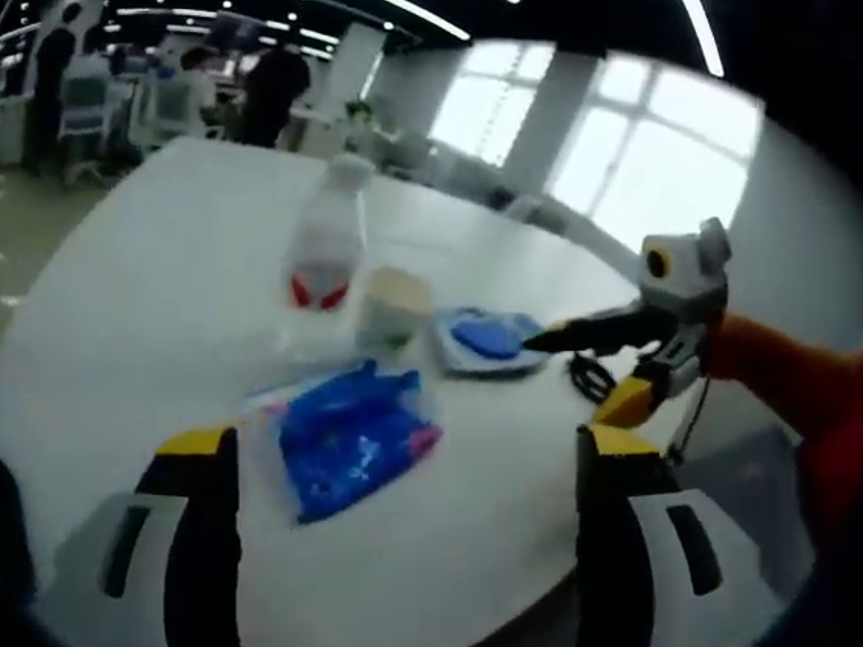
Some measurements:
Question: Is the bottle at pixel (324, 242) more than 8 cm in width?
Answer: No.

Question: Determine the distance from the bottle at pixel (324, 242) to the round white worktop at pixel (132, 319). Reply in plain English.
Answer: Just about 20.1 cm.

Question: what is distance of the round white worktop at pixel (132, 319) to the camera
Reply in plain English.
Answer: Depth: 21.6 cm.

